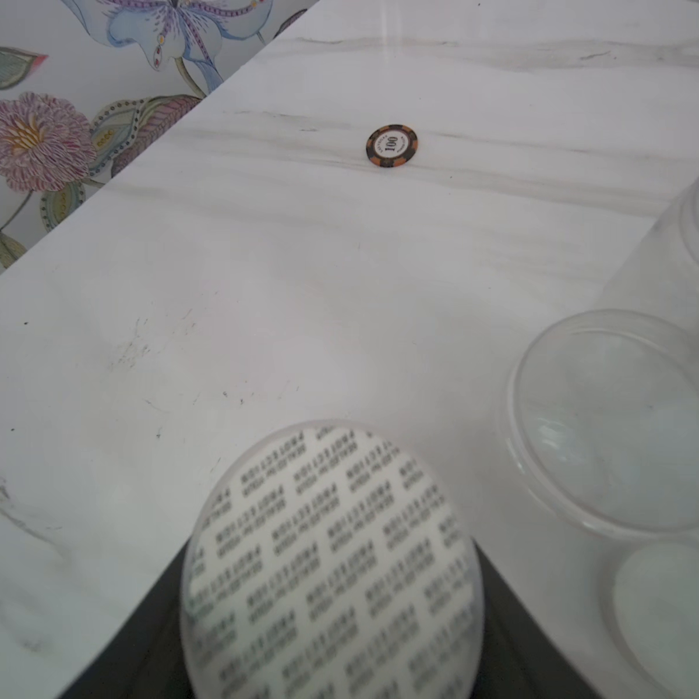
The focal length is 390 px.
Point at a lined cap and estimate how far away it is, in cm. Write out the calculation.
Position in the image: (329, 561)
Edges: (185, 560), (478, 560)
Apparent size = 478 - 185 = 293 px
True size: about 5.4 cm
Depth = focal length * true size / apparent size = 390 * 5.4 / 293 = 7.2 cm
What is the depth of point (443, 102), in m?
0.313
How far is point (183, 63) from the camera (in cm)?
41.9
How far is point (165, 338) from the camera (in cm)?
27.9
